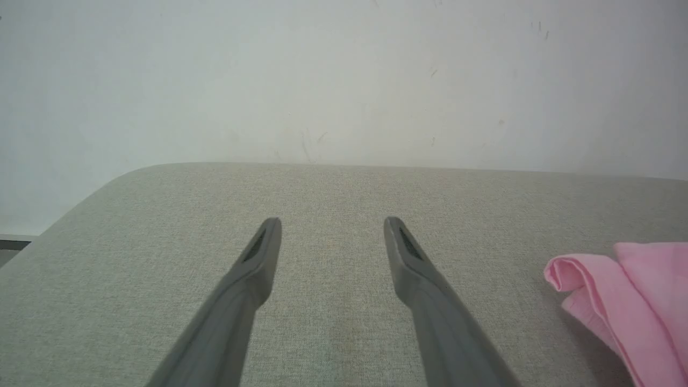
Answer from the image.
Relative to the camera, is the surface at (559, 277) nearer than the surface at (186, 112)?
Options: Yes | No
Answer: Yes
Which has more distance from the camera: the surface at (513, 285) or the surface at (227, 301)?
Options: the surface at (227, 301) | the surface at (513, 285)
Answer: the surface at (513, 285)
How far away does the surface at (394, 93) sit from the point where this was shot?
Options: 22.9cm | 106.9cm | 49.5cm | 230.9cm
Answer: 49.5cm
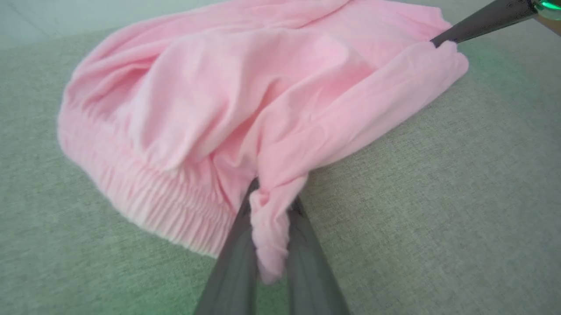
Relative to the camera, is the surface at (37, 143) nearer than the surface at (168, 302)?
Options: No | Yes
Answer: No
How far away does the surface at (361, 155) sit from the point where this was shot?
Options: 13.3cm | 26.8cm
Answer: 13.3cm
